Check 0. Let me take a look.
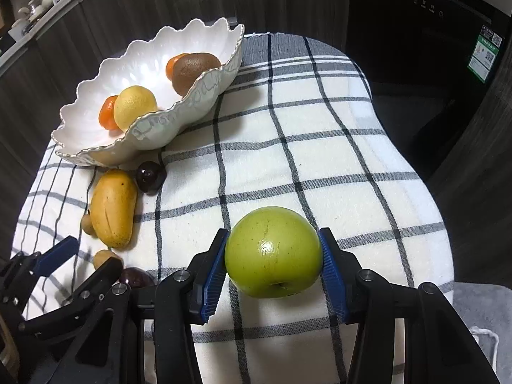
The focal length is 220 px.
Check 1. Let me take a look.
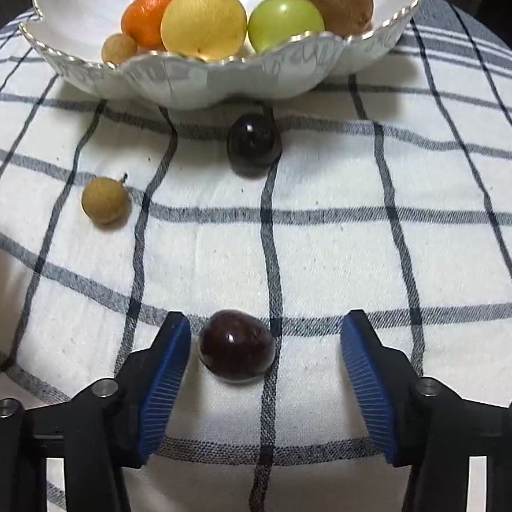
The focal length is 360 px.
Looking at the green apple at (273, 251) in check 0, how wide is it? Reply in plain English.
Something like 0.04m.

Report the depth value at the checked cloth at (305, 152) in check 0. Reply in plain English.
The checked cloth at (305, 152) in check 0 sits about 0.20m away.

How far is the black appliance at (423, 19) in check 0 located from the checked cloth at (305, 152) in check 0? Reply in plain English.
Around 0.81m.

